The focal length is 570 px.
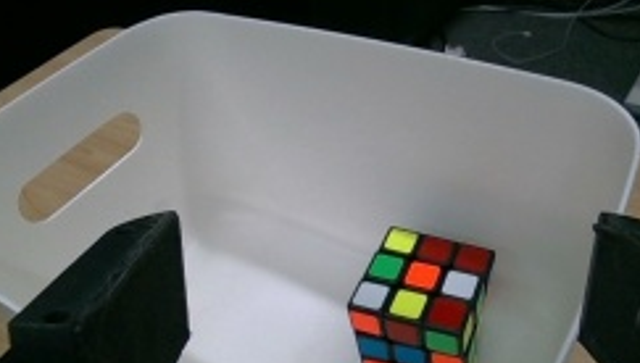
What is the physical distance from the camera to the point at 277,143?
35.1cm

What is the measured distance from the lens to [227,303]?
34.8cm

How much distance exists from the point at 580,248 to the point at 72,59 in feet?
1.832

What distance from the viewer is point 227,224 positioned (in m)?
0.395

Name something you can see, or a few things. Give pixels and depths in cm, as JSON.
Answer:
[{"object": "bin", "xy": [240, 38], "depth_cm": 31.4}, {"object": "cube", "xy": [422, 306], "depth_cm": 25.9}]

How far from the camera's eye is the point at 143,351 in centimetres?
8.0

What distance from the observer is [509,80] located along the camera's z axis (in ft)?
0.791

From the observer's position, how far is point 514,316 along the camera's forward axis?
0.306 meters

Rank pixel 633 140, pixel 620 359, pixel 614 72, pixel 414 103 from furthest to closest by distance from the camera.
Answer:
pixel 614 72
pixel 414 103
pixel 633 140
pixel 620 359

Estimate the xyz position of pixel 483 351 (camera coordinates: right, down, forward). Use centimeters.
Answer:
(8.8, 9.1, 29.9)

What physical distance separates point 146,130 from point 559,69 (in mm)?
1498

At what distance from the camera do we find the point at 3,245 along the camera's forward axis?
11.13 inches

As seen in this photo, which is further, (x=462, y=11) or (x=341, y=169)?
(x=462, y=11)

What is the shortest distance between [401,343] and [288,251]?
0.125 m

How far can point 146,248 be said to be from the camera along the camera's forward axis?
0.083 metres

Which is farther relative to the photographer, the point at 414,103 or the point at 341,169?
the point at 341,169

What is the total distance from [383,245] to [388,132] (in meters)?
0.058

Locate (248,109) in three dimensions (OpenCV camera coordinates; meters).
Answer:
(-0.042, -0.042, 0.346)
